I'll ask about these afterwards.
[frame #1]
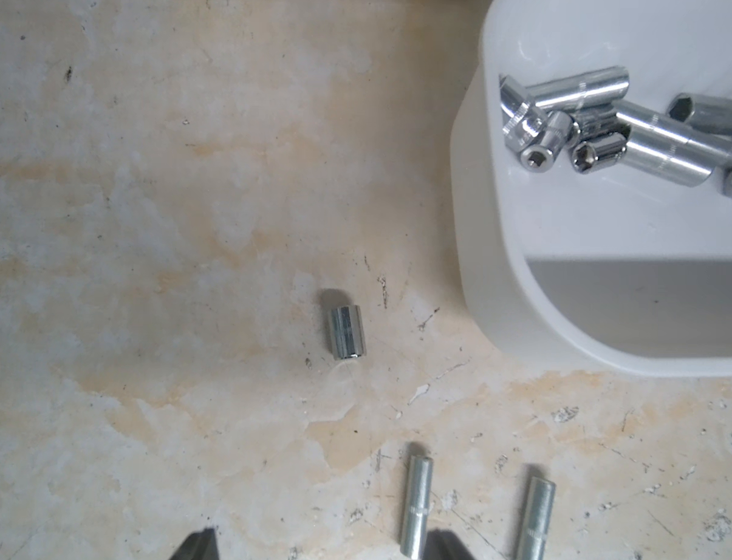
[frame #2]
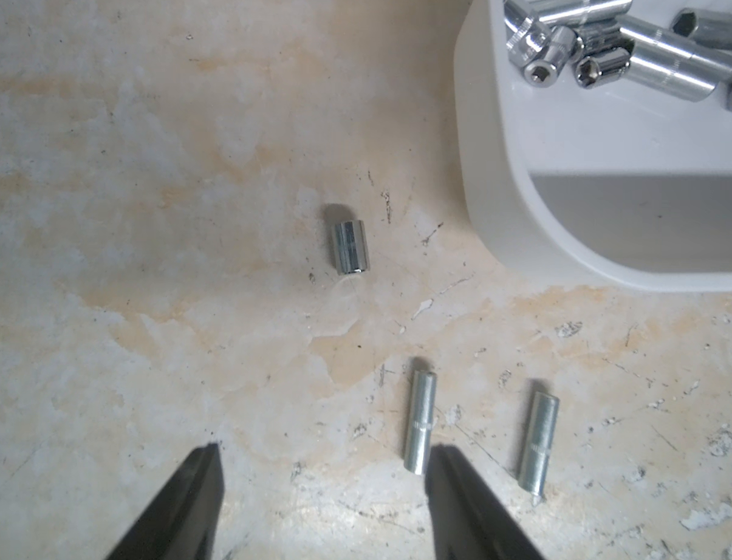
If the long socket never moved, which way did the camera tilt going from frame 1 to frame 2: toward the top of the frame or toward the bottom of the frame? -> Toward the bottom of the frame.
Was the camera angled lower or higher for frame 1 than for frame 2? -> Higher.
